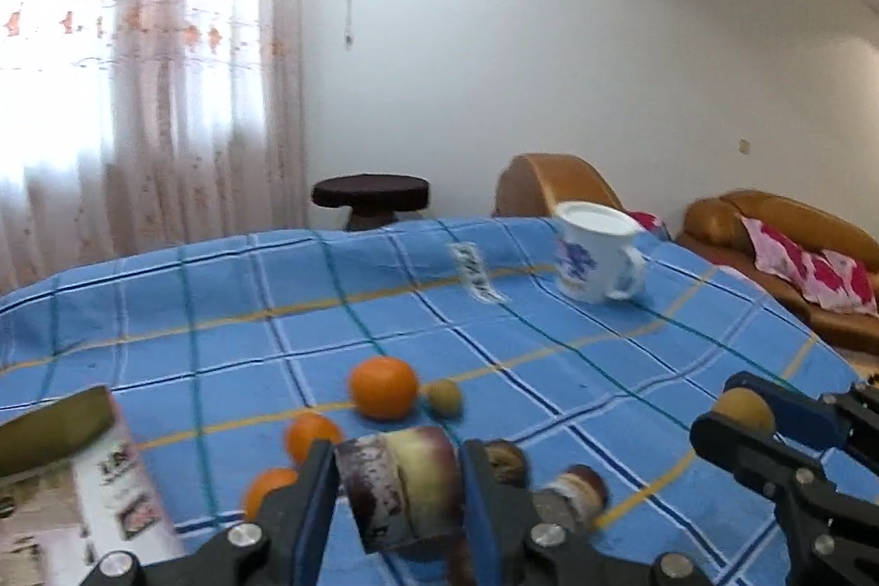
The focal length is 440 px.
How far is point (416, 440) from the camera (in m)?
0.114
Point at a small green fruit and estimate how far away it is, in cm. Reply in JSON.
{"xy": [442, 397], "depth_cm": 29.4}
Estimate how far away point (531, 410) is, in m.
0.298
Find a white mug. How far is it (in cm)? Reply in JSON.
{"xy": [597, 261], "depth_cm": 43.8}
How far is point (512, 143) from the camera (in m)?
2.288
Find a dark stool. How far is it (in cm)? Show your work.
Location: (371, 194)
Edge pixels: (319, 207), (430, 194)
Size in pixels = √((430 - 319)² + (207 - 194)²) = 112 px
Actual size ≈ 55.1 cm
Distance from the camera = focal length × actual size / size in pixels = 440 × 55.1 / 112 = 216.5 cm
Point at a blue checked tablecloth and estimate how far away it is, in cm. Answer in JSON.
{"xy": [553, 369], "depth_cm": 34.4}
